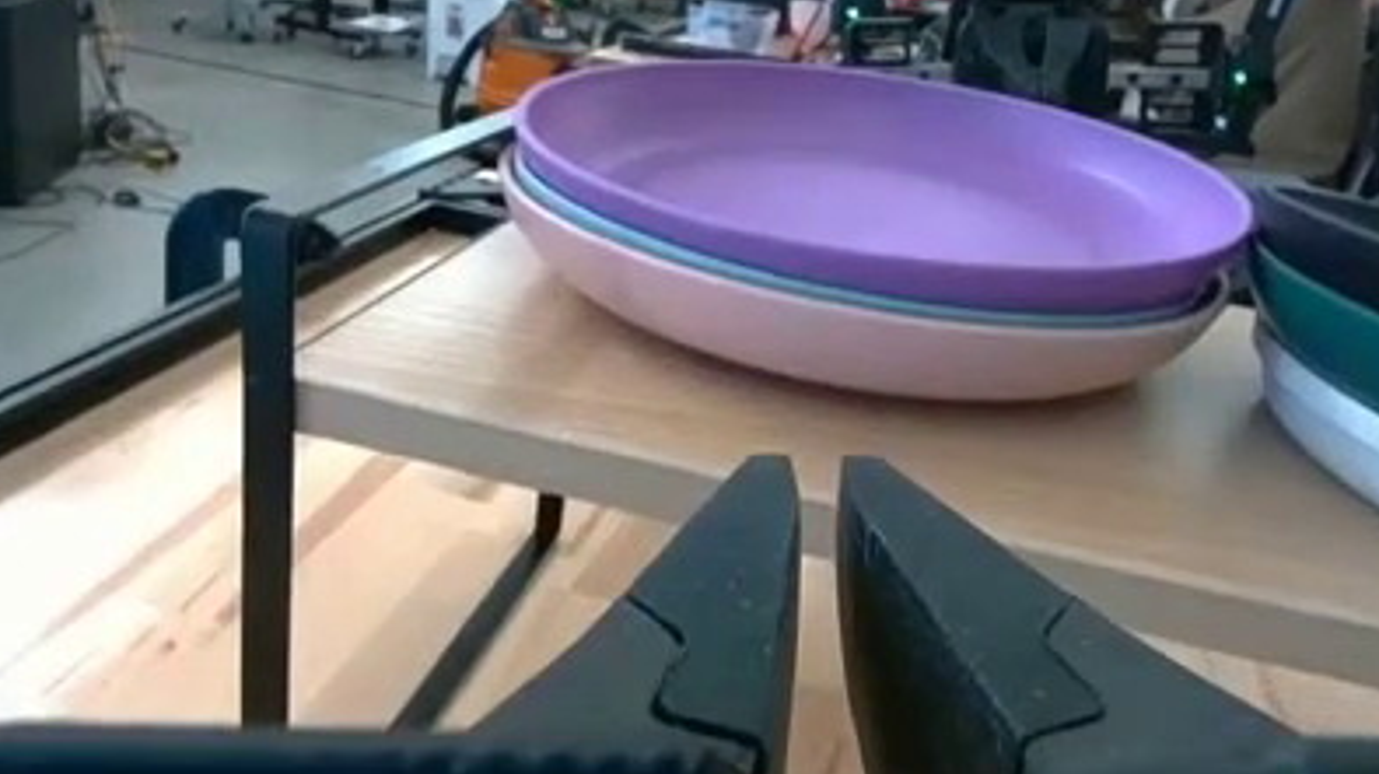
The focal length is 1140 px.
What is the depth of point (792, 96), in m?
0.36
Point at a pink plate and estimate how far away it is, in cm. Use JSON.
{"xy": [820, 337], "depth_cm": 23.0}
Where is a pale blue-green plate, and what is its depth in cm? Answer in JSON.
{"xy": [754, 274], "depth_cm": 23.0}
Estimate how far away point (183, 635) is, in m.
0.37
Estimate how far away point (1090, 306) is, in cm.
23.3
